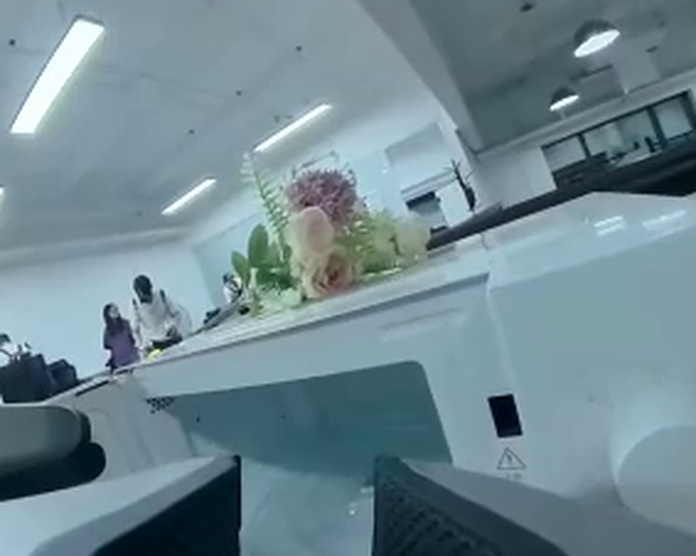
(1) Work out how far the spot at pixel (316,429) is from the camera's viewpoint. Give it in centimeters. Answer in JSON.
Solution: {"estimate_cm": 51.0}
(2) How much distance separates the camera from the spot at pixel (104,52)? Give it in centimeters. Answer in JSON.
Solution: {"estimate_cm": 243.9}
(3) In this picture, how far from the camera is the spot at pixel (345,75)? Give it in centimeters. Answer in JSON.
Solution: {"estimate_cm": 413.9}
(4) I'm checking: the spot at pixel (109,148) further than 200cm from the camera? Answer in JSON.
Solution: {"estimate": true}
